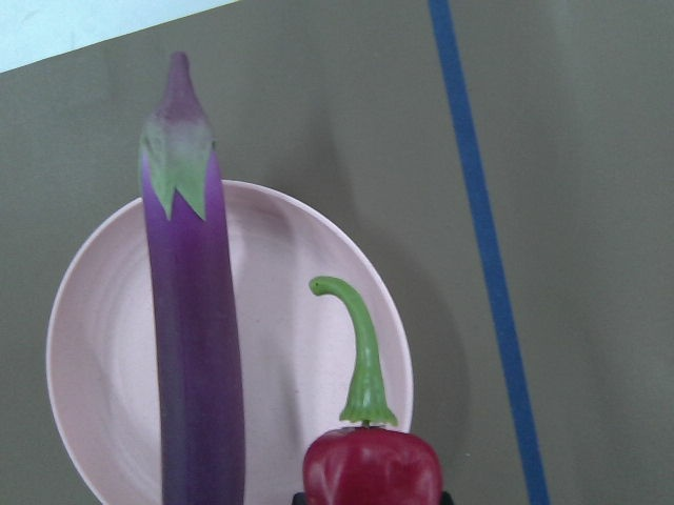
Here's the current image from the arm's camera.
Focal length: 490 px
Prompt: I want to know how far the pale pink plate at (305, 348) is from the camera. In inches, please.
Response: Around 10.4 in.

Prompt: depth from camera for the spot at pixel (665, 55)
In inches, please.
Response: The camera is 9.1 in from the spot at pixel (665, 55).

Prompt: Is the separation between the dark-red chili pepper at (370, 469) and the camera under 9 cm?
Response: no

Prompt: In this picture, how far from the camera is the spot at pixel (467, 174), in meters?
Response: Around 0.252 m.

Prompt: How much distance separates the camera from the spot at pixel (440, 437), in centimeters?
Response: Looks like 25.5 cm.

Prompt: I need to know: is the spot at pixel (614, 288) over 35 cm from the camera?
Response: no

